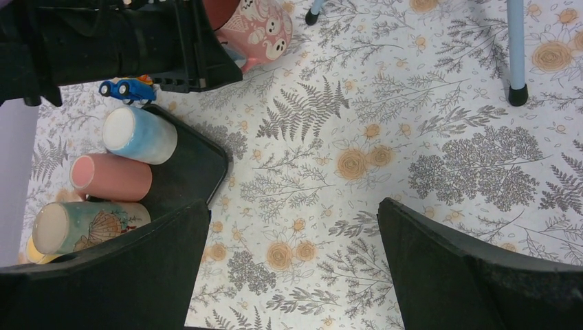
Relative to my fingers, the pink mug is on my left.
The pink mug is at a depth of 14.1 inches.
